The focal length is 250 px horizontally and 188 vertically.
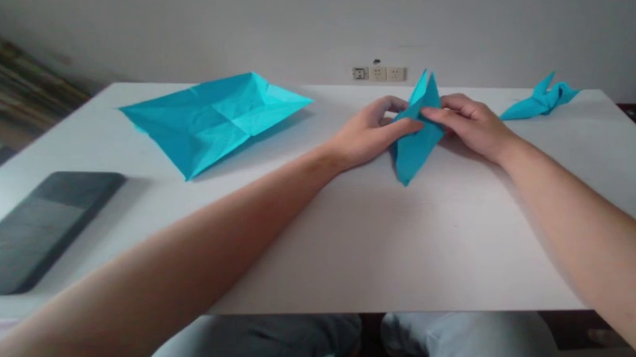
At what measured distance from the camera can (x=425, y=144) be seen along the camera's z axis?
27.9 cm

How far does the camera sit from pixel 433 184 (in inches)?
10.96

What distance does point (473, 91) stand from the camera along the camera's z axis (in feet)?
3.480

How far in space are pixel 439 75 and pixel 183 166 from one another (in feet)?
3.908

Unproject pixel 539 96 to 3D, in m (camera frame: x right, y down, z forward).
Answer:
(0.335, -0.170, 0.299)

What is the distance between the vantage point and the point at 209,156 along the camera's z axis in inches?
14.91

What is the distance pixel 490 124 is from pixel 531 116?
0.168 metres

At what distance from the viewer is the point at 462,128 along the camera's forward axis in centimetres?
24.7

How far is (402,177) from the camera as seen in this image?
0.950 ft

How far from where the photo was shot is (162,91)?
46.7 centimetres

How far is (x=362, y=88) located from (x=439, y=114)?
25.8 centimetres

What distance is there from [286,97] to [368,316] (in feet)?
2.484

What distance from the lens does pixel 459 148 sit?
0.295 m

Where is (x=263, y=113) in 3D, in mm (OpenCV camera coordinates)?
(-75, -129, 403)

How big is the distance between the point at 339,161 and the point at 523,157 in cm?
20.4

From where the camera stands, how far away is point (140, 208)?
34.5cm

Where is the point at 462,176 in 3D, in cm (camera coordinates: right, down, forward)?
(18.0, -0.4, 27.5)

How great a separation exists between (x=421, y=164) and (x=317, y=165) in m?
0.127
